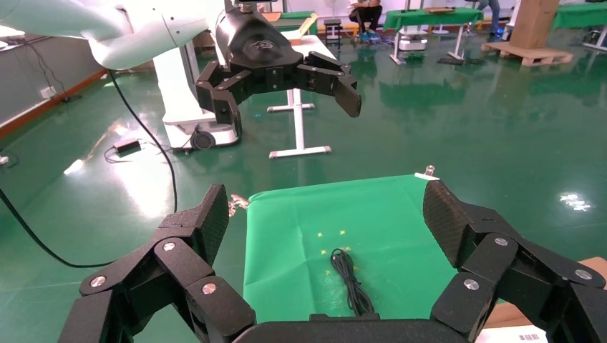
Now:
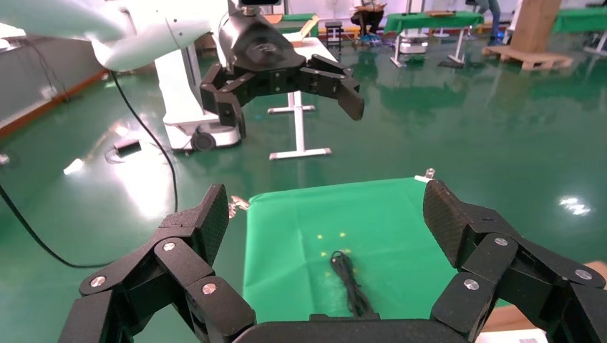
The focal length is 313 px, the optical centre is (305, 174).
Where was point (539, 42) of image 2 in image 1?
[539, 38]
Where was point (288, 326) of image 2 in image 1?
on the gripper
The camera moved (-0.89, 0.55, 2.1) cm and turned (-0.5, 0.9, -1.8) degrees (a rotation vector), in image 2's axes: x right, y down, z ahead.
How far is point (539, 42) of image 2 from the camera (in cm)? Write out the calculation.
Match in image 1: (539, 38)
Lens distortion: small
Without the rotation = (539, 38) rotated by (0.5, -0.9, 1.8) degrees = (536, 44)
Disparity in x = 536 − 539 = -3 px, too small to triangulate
Depth ≈ 221.9 cm
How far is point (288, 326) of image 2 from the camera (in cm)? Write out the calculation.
Match in image 1: it moves with the camera, so can't triangulate
Depth ≈ 7.1 cm
